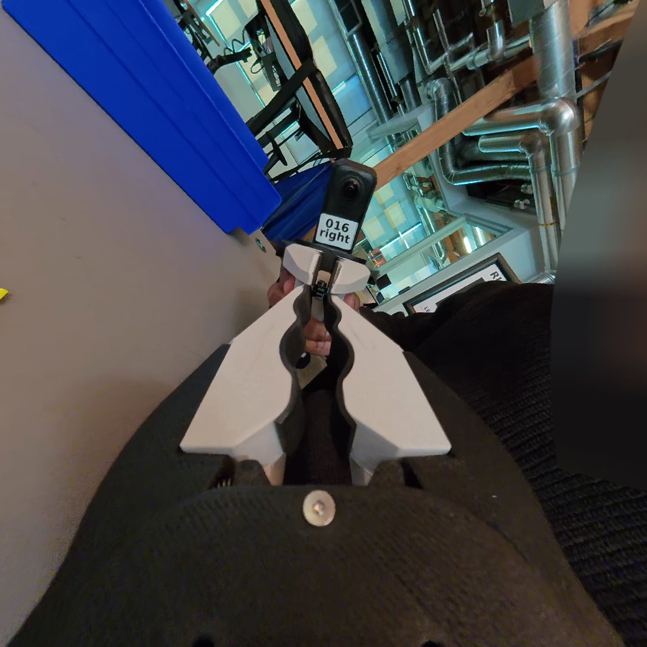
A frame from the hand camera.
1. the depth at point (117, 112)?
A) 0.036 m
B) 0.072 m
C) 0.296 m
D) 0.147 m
C) 0.296 m
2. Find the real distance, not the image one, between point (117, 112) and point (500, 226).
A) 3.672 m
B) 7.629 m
A) 3.672 m
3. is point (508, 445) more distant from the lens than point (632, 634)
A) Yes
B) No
A) Yes
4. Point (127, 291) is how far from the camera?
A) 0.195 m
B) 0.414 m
A) 0.195 m
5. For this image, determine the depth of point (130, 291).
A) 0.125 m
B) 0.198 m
B) 0.198 m
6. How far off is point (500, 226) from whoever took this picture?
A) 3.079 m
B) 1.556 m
A) 3.079 m
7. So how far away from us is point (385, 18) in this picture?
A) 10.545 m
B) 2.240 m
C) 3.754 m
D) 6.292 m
C) 3.754 m
